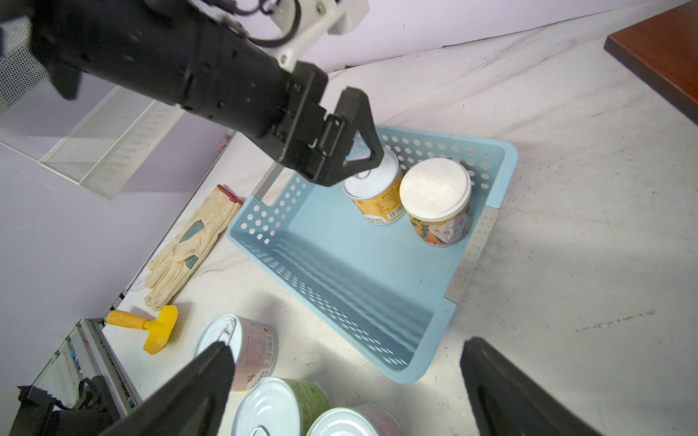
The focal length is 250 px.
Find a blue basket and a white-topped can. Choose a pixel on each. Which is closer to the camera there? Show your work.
Blue basket: pixel (379, 283), depth ≈ 29.4 cm
White-topped can: pixel (434, 188), depth ≈ 23.7 cm
Depths: 23.7 < 29.4
Closer to the camera: white-topped can
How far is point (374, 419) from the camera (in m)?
0.195
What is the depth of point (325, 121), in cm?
17.5
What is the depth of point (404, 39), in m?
0.476
